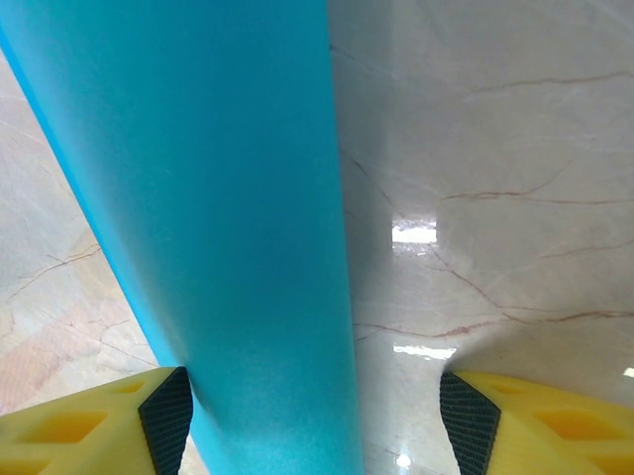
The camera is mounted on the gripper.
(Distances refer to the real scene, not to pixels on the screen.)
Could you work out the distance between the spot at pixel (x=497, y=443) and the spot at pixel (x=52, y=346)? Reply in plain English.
roughly 18.9 cm
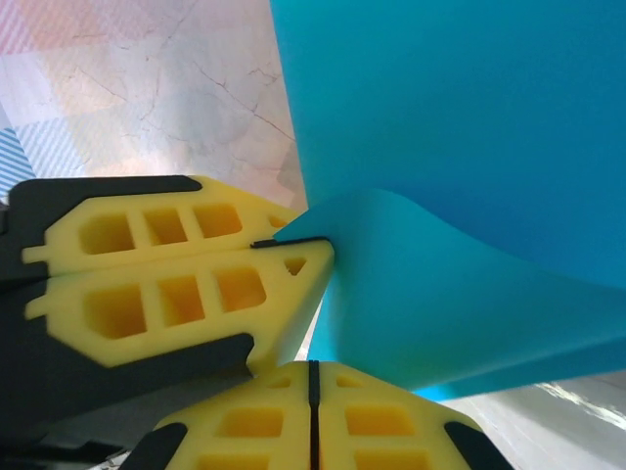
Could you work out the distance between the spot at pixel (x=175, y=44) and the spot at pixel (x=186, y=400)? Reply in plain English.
roughly 10.9 cm
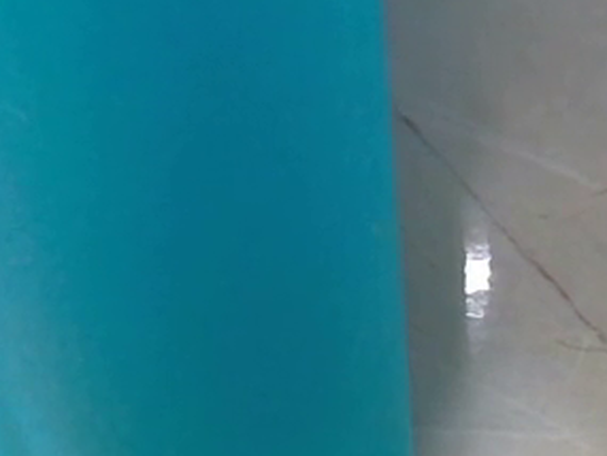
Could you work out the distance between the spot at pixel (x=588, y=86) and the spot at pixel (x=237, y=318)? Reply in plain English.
roughly 3.6 cm
